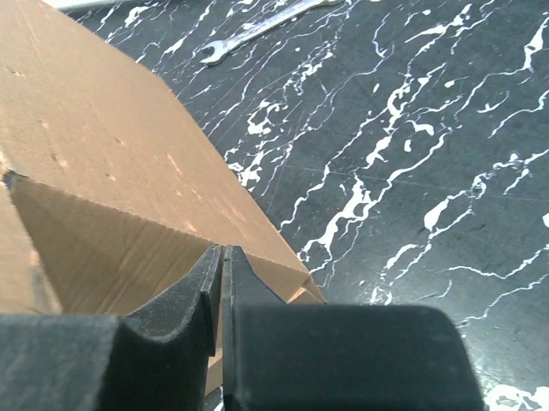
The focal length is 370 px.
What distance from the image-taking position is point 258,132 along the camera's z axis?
369mm

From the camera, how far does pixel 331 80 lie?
14.54 inches

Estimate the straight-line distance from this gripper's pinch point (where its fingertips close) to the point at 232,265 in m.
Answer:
0.03

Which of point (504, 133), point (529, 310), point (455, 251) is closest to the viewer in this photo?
point (529, 310)

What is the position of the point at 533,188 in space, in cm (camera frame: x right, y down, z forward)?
(18.2, -1.2, 27.7)

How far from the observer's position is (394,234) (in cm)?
29.1

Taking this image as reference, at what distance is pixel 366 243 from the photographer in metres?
0.29

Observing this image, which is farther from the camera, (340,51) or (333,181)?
(340,51)

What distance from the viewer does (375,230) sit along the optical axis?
0.30m

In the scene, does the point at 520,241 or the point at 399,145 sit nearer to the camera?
the point at 520,241

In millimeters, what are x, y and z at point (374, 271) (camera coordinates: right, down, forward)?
(74, 49, 284)

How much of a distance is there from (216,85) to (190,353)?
0.38 m

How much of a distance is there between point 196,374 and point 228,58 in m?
0.40

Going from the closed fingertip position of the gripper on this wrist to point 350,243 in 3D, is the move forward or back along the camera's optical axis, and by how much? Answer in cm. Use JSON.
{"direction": "forward", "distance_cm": 15.0}

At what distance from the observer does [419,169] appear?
0.31 m

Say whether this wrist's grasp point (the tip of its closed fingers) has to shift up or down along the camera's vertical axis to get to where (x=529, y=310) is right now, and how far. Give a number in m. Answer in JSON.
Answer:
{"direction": "down", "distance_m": 0.047}

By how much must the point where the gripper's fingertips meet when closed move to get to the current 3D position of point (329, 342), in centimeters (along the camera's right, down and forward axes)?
(2.6, -0.7, -11.5)

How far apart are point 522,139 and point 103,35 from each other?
540mm

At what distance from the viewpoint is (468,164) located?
297 millimetres

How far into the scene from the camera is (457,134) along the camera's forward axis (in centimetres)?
31.0

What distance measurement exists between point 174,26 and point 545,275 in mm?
478

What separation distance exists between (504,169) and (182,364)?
11.62 inches

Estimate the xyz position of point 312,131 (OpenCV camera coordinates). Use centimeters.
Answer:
(3.5, -6.9, 35.1)

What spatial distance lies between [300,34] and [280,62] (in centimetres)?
4.0

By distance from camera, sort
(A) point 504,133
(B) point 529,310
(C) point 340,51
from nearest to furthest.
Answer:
(B) point 529,310 < (A) point 504,133 < (C) point 340,51

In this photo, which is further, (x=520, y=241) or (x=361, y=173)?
(x=361, y=173)

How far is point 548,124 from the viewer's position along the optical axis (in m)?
0.29
